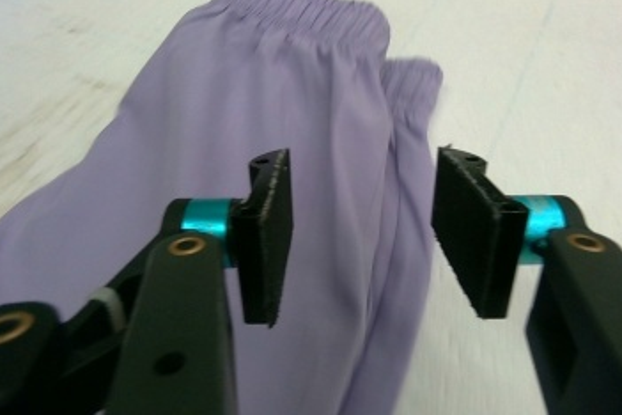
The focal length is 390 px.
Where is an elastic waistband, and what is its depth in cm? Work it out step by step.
Pixel: (410, 75)
Edge pixels: (383, 85), (440, 85)
Apparent span = 440 − 383 = 57 px
Actual span ≈ 3.3 cm
Distance from the camera = focal length × actual span ÷ apparent span = 390 × 3.3 ÷ 57 = 22.6 cm
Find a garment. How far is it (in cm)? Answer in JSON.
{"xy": [256, 82], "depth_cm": 21.8}
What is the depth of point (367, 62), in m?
0.227
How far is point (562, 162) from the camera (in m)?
0.188
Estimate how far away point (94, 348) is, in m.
0.061
